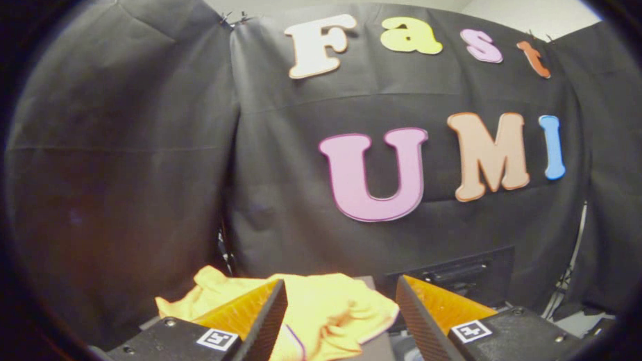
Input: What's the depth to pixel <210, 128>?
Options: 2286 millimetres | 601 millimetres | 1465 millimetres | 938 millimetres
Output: 601 millimetres
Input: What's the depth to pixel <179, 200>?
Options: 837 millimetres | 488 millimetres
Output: 488 millimetres
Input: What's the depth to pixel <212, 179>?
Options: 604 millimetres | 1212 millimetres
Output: 604 millimetres
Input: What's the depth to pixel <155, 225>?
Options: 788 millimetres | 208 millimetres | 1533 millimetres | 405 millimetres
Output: 405 millimetres
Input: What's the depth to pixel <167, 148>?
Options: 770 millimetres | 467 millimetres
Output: 467 millimetres
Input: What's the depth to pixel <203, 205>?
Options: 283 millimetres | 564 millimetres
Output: 564 millimetres
